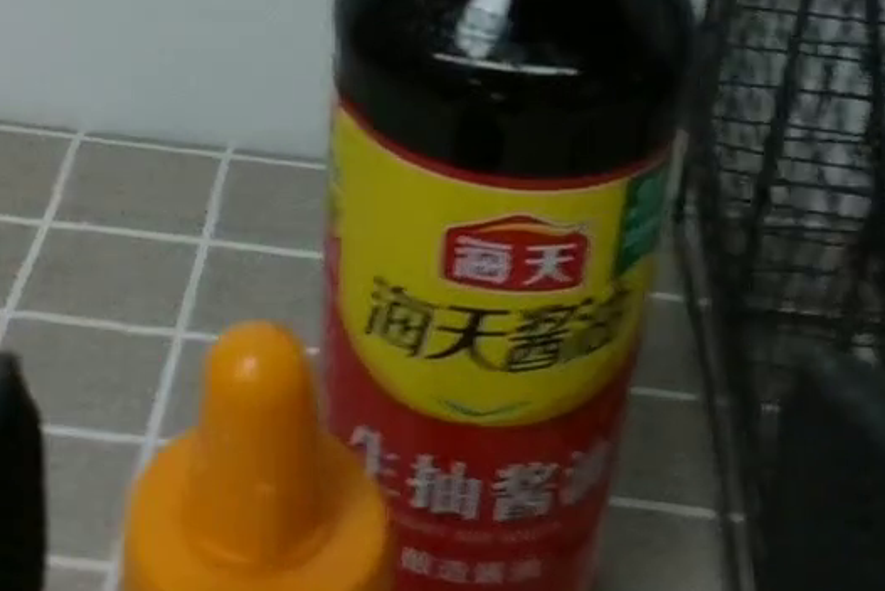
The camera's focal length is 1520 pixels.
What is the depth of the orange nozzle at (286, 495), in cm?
17.7
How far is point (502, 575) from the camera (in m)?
0.306
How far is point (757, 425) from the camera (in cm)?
35.9
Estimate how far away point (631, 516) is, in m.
0.394
